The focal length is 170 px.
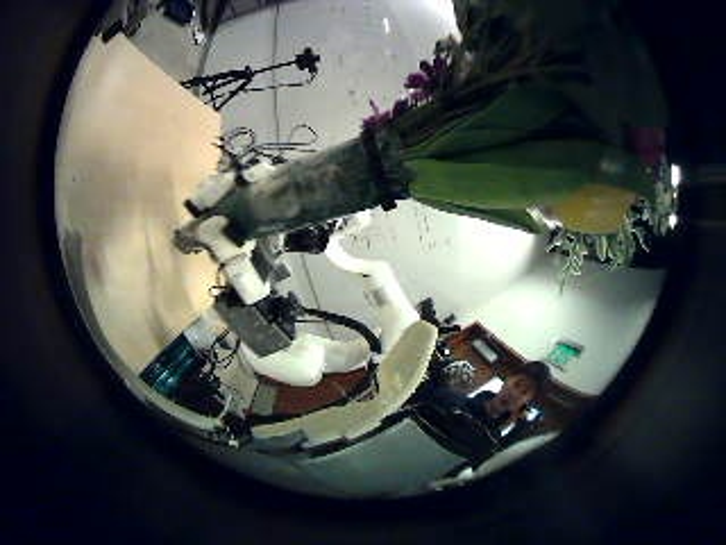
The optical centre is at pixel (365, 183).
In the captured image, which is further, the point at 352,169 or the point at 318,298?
the point at 318,298

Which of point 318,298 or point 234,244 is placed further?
point 318,298

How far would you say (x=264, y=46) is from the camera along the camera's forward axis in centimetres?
117.8

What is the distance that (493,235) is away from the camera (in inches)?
44.76

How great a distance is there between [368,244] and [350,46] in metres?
1.66

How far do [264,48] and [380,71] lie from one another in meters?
1.12

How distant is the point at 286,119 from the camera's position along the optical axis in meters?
1.17

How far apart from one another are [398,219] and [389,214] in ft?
0.23

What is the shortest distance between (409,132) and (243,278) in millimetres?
143

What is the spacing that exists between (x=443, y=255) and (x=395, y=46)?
72.09 inches

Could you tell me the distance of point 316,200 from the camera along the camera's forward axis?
0.289 ft

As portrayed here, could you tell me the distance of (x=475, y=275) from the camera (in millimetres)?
1120

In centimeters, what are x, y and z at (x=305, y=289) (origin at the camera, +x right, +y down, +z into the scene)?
(-44.7, 77.9, 110.6)

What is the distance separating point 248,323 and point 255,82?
5.433 feet

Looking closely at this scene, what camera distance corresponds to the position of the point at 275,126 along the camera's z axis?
1155mm

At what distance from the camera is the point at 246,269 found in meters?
0.10

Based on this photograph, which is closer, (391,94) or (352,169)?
(352,169)

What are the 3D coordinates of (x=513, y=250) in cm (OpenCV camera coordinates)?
(127.8, 57.6, 111.8)

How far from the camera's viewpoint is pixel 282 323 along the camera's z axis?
0.396ft

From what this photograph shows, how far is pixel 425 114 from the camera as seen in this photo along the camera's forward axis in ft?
0.24

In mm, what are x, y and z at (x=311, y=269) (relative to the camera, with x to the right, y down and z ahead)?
(-380, 601, 1112)
